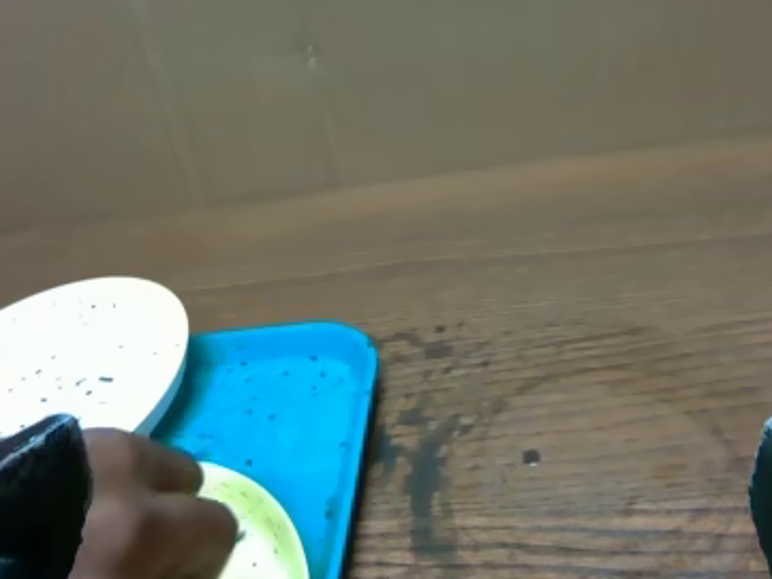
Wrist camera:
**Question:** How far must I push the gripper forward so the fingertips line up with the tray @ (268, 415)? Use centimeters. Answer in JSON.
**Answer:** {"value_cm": 22.1}

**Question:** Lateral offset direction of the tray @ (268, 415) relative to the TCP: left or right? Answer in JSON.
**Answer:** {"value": "left"}

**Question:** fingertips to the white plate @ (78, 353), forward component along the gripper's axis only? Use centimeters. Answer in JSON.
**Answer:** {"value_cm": 28.4}

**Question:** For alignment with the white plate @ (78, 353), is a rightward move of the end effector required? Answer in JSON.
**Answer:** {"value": false}

